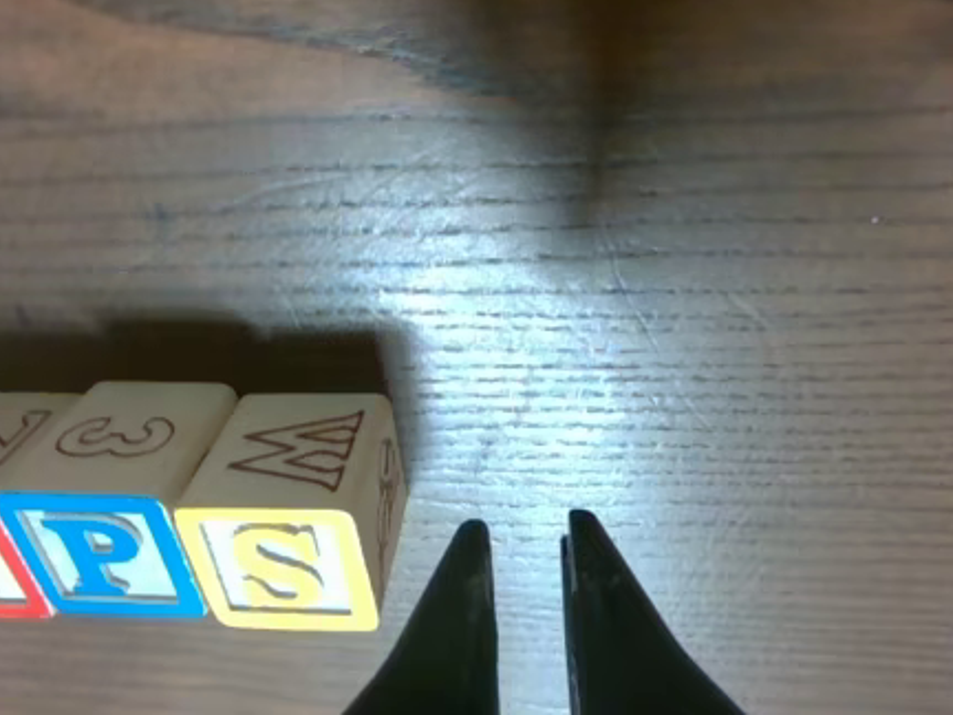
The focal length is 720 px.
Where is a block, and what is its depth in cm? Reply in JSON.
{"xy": [287, 515], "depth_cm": 11.3}
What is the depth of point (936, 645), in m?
0.163
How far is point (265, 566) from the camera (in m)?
0.119
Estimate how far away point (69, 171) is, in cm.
11.8
